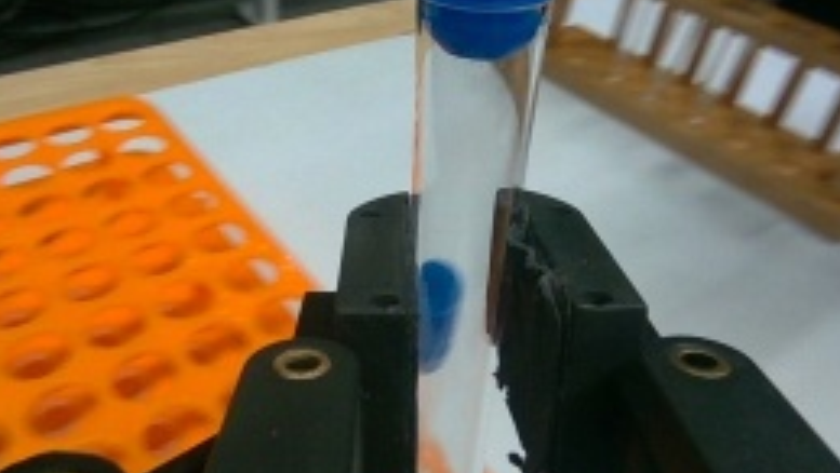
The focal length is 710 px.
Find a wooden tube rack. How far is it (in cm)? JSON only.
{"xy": [805, 173], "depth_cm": 38.9}
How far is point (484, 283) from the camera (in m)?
0.084
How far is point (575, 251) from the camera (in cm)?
8.4
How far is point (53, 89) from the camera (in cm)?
44.4
